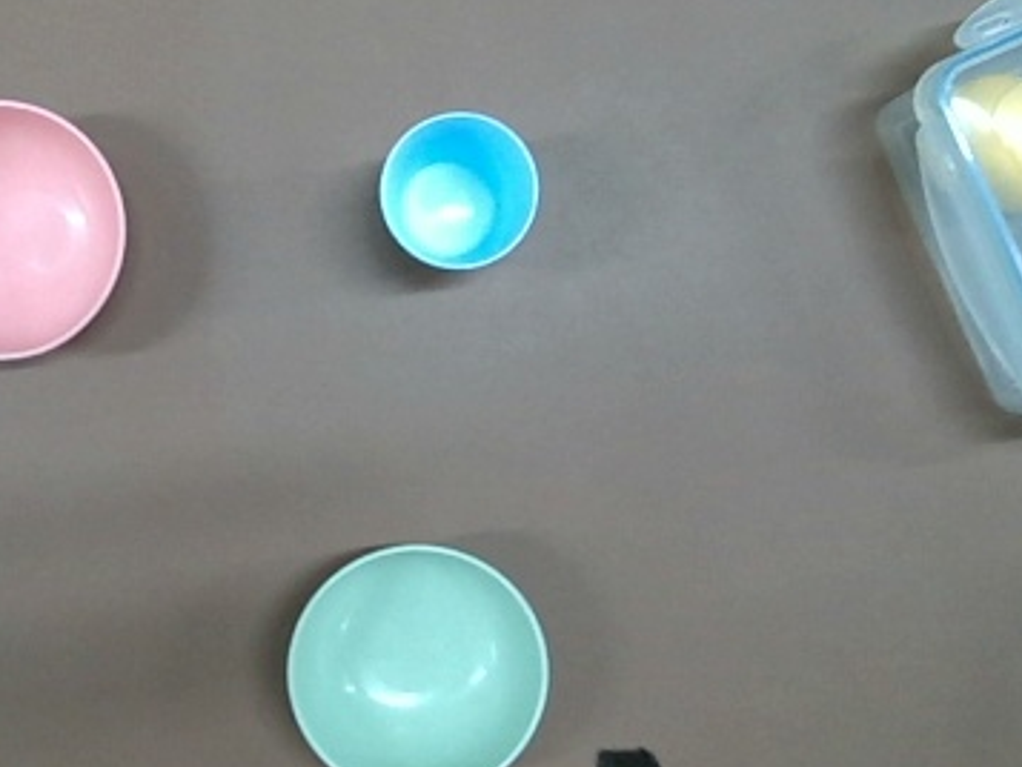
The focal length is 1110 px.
**Not the length, the width: how wide is the blue bowl seen at <459, 181> in inches? Digits only.**
3.2

**What's the depth to the blue bowl seen at <459, 181> in inches? Digits only.**
24.0

